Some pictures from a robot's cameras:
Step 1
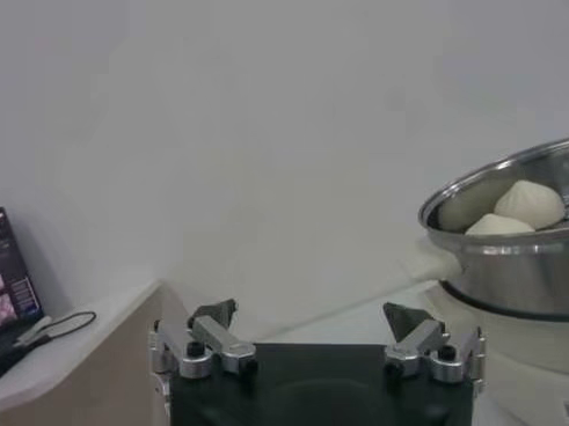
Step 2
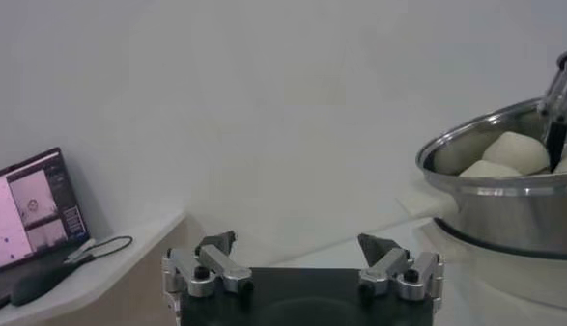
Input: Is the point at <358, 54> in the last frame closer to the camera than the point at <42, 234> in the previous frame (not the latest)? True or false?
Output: true
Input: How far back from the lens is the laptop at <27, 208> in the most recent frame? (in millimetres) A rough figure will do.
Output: 788 millimetres
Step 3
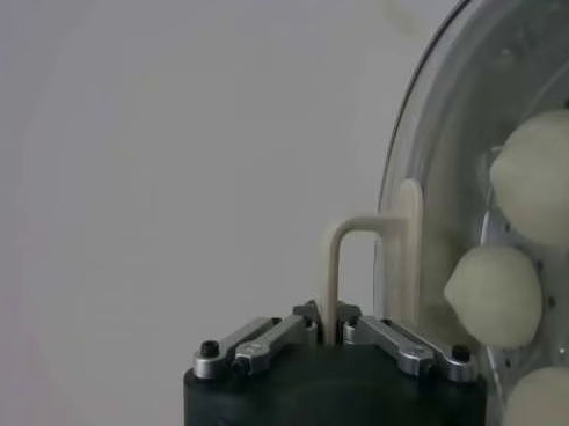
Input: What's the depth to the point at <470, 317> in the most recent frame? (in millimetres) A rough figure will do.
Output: 253 millimetres
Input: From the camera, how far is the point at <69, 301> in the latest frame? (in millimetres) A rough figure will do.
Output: 517 millimetres
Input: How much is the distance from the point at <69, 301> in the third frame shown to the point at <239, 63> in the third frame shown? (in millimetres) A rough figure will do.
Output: 387 millimetres
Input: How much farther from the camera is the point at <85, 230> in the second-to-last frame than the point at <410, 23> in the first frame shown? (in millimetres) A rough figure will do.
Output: 110 millimetres
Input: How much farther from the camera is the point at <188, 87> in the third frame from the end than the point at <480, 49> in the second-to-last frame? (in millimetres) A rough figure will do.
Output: 95 millimetres
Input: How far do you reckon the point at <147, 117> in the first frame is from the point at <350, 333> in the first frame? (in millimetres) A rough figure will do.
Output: 557 millimetres
